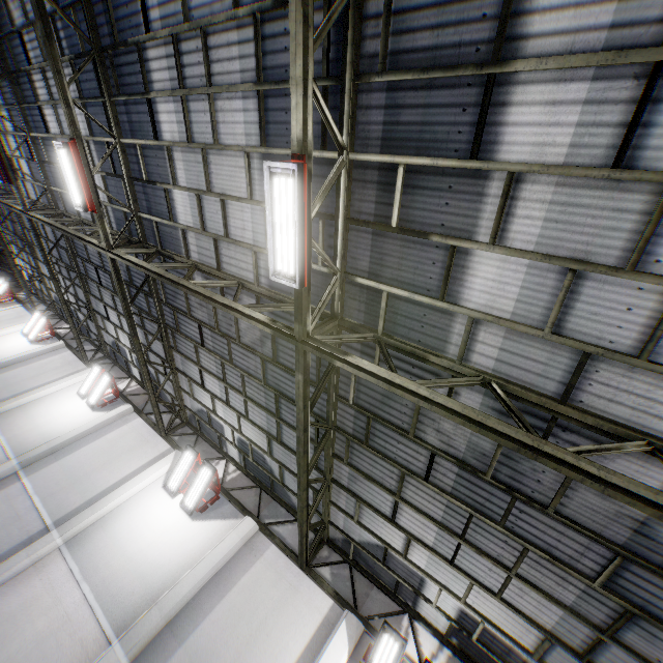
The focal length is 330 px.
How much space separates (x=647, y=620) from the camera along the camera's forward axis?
484 centimetres

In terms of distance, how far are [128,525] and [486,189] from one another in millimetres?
12899

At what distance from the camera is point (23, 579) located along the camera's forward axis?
29.3 ft

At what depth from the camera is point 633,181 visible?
3.34m

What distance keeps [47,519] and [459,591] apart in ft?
39.7

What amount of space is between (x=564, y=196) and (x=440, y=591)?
27.7 feet

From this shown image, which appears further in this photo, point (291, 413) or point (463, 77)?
point (291, 413)

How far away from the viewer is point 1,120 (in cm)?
1478

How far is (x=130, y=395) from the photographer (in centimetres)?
1547

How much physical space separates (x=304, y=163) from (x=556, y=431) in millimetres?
5012

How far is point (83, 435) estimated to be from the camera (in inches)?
518

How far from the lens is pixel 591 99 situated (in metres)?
3.31

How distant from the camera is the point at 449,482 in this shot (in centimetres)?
634

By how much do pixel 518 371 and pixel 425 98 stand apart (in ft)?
12.7

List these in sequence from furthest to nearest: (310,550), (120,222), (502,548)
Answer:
(120,222) > (310,550) > (502,548)

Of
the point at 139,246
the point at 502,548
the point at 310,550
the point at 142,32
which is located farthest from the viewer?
the point at 139,246

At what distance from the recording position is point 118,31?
24.5ft

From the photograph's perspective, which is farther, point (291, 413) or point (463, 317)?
point (291, 413)

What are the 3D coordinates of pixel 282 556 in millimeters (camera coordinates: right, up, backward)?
(-1439, -6590, -9695)

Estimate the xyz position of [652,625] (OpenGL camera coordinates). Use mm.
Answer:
(4749, -4350, -4910)

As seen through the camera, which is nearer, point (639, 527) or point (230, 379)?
point (639, 527)

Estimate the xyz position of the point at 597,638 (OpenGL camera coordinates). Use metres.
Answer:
(4.44, -5.13, -5.54)

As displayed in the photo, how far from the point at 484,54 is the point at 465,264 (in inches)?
92.9
